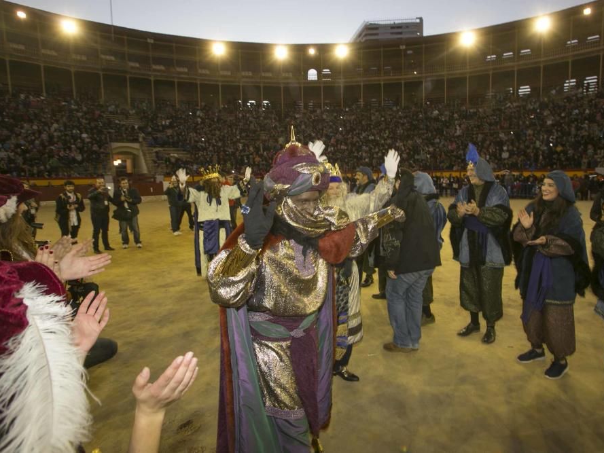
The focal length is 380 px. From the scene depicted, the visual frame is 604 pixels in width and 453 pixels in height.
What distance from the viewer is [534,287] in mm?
3681

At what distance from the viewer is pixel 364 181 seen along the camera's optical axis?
22.6 feet

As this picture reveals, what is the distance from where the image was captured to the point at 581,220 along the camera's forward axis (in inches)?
140

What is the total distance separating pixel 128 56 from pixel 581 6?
35.6 metres

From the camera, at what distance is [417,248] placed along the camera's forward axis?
13.3ft

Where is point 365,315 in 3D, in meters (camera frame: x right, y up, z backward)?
(0.90, -1.27, -5.49)

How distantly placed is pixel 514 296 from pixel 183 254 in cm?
721

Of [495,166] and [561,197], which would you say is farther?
[495,166]

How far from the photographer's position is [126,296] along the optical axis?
21.2 ft

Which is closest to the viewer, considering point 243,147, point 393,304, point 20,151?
point 393,304

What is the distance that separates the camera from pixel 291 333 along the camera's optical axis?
2281 mm

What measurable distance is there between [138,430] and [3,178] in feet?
6.93

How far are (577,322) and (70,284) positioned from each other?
6.30 m

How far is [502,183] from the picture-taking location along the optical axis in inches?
875

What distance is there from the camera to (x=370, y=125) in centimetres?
3393

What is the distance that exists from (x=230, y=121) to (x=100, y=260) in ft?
108

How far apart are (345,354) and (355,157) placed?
28463 mm

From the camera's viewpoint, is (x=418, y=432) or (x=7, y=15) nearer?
(x=418, y=432)

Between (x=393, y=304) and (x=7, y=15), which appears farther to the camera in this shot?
(x=7, y=15)

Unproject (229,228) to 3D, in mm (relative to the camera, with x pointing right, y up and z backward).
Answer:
(-1359, -38, -7182)

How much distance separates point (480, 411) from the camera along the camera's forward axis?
3234 mm

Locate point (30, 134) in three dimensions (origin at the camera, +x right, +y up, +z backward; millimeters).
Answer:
(-16631, 5611, -23093)

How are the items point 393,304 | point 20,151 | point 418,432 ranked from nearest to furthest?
point 418,432 → point 393,304 → point 20,151
